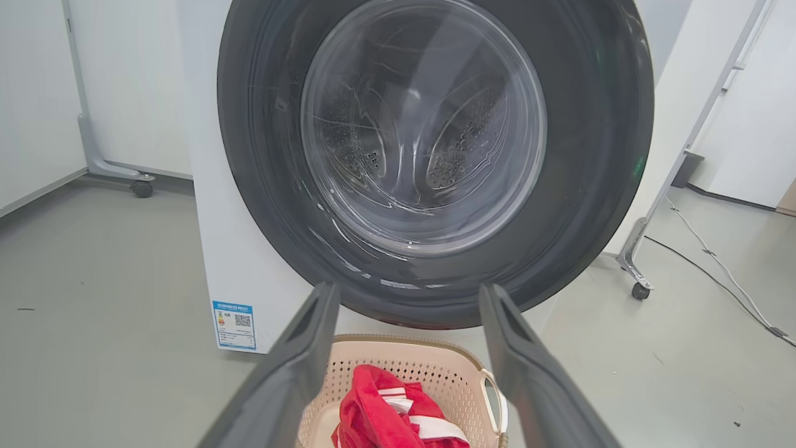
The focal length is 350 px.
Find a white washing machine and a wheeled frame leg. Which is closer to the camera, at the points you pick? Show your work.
White washing machine: at (419, 116), depth ~ 48.4 cm
Wheeled frame leg: at (625, 259), depth ~ 128.3 cm
Compare the depths: 48.4 < 128.3
Closer: white washing machine
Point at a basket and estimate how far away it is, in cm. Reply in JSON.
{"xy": [435, 363], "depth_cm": 61.6}
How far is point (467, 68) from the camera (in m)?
0.44
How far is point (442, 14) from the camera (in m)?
0.41
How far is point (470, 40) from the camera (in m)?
0.42
